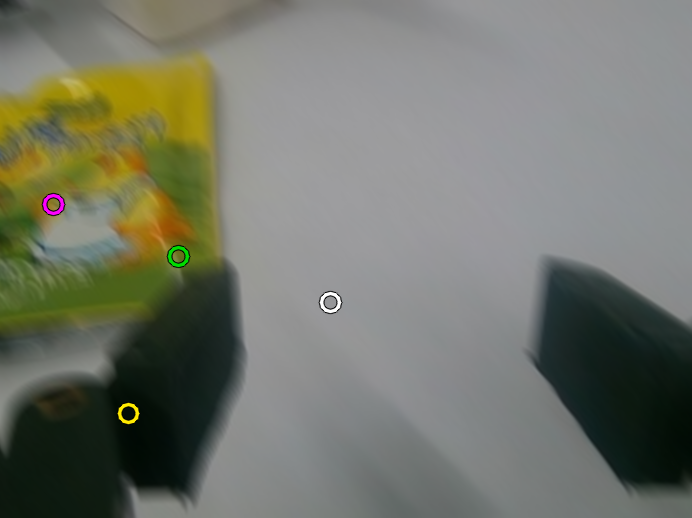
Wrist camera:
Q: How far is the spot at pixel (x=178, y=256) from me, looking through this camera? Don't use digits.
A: seven inches
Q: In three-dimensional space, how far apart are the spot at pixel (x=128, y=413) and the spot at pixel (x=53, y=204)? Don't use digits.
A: seven inches
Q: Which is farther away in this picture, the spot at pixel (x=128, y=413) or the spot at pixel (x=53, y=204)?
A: the spot at pixel (x=53, y=204)
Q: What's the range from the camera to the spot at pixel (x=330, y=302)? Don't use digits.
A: seven inches
